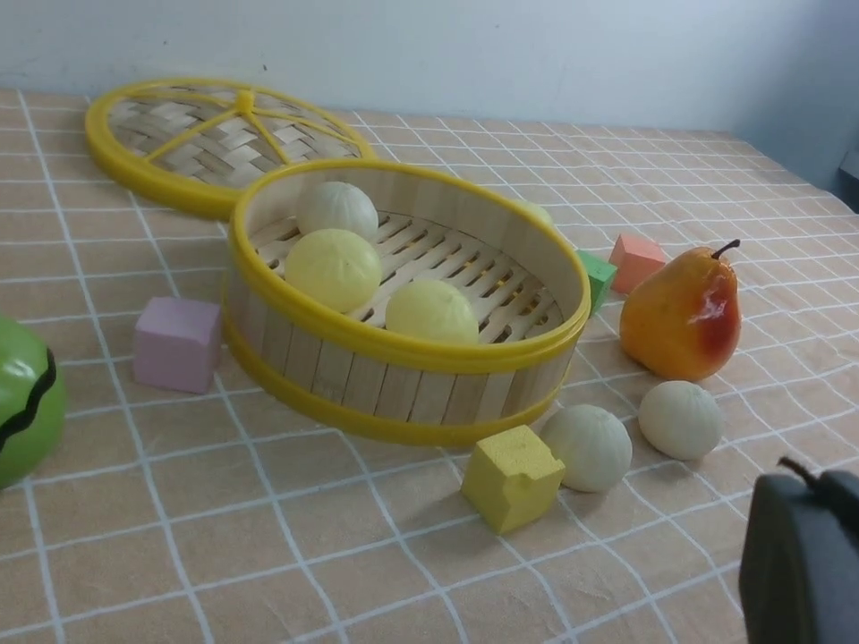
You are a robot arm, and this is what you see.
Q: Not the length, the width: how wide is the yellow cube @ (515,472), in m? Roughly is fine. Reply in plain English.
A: Measured across, the yellow cube @ (515,472) comes to 0.05 meters.
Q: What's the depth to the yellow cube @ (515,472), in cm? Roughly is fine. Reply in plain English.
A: From the lens, the yellow cube @ (515,472) is about 39 centimeters away.
